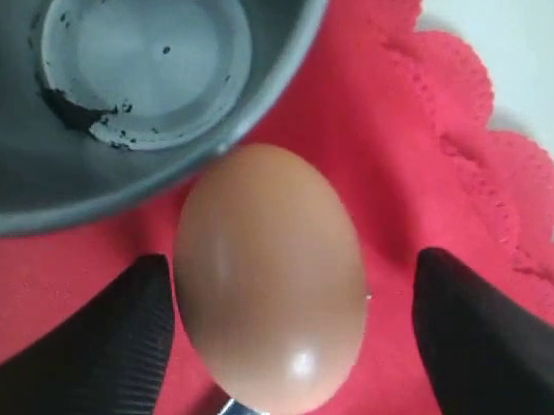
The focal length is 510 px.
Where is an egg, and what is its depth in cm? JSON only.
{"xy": [266, 270], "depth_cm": 9.8}
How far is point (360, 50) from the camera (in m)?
0.139
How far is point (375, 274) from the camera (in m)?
0.136
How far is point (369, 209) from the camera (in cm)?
13.7
